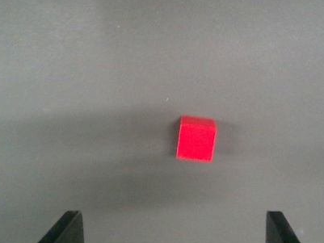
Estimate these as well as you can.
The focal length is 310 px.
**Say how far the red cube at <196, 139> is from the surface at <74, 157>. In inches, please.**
approximately 5.4 in

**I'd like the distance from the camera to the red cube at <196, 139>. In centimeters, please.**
approximately 30.2 cm

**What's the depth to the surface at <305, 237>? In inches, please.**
approximately 13.7 in

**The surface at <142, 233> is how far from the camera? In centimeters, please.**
approximately 36.2 cm

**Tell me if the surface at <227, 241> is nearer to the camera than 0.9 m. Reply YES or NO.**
YES

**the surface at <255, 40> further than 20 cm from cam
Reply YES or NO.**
YES

